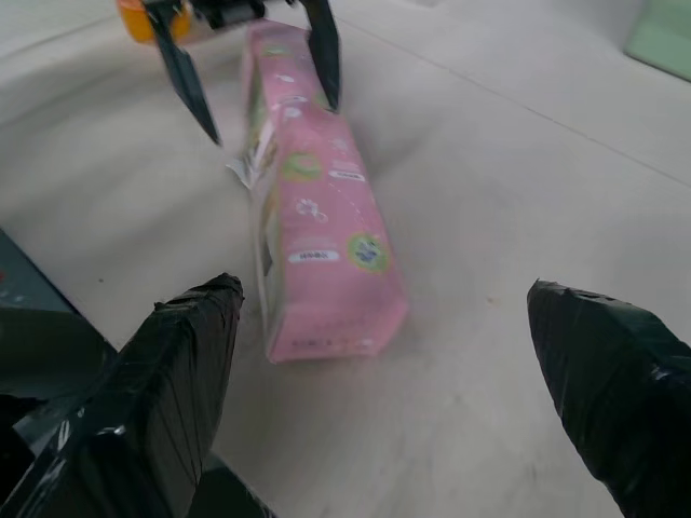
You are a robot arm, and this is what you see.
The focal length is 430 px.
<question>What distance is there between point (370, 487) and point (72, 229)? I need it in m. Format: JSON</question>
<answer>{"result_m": 0.218}</answer>
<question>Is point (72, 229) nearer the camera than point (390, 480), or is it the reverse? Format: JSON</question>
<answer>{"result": "point (390, 480)"}</answer>
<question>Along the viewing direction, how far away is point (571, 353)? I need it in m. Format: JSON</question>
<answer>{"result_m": 0.083}</answer>
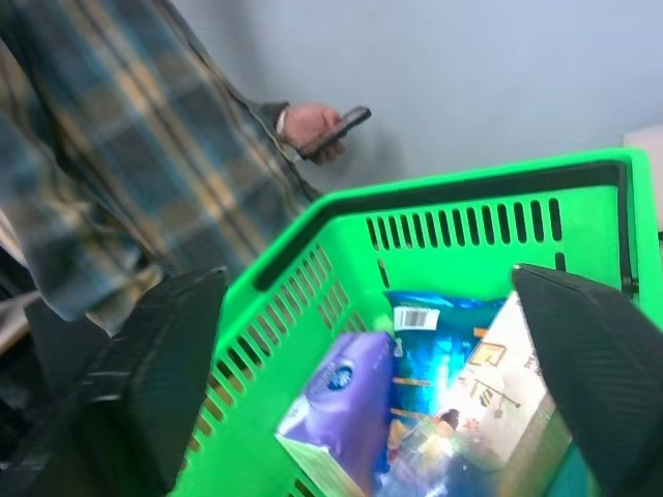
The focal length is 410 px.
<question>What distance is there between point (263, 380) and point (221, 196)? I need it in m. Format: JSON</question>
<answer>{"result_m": 0.280}</answer>
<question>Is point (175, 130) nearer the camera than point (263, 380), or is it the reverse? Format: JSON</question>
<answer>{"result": "point (263, 380)"}</answer>
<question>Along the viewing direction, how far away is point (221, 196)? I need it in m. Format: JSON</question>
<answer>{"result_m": 0.528}</answer>
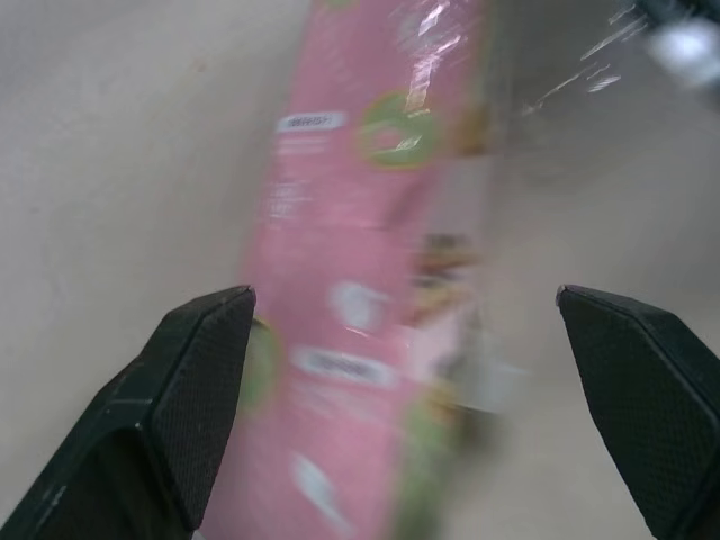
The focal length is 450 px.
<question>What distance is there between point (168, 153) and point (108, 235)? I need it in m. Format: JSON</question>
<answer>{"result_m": 0.039}</answer>
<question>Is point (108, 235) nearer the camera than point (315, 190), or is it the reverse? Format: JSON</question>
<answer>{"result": "point (315, 190)"}</answer>
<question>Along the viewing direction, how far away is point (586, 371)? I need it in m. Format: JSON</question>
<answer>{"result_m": 0.090}</answer>
